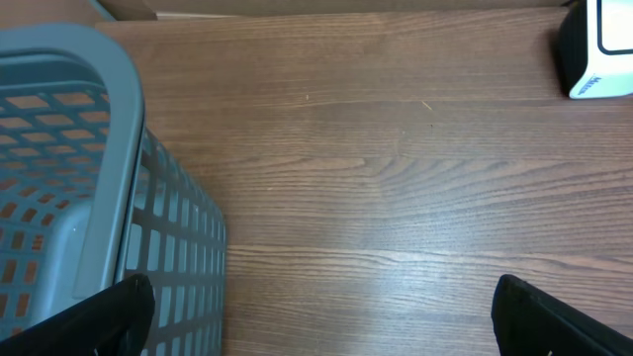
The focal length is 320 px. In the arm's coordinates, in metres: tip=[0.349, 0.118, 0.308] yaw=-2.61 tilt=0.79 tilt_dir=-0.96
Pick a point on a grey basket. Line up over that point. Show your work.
Grey basket: at (111, 217)
Where the gripper would land: (338, 291)
Gap right in the image ~ -0.100 m
Gap up in the image ~ 0.032 m
Image right, in the arm's axes = (cos(yaw), sin(yaw)) = (cos(-2.61), sin(-2.61)) = (-0.862, -0.507)
Image up, in the arm's axes = (-sin(yaw), cos(yaw)) = (0.507, -0.862)
Move = gap right * image right + gap up * image up = -0.100 * (-0.862, -0.507) + 0.032 * (0.507, -0.862) = (0.102, 0.023) m
Target = tip + move = (0.349, 0.118) + (0.102, 0.023) = (0.451, 0.141) m
Distance to move = sqrt(0.102**2 + 0.023**2) = 0.105 m
Lined up to begin with (within 0.02 m)? 0.105 >= 0.02, so no
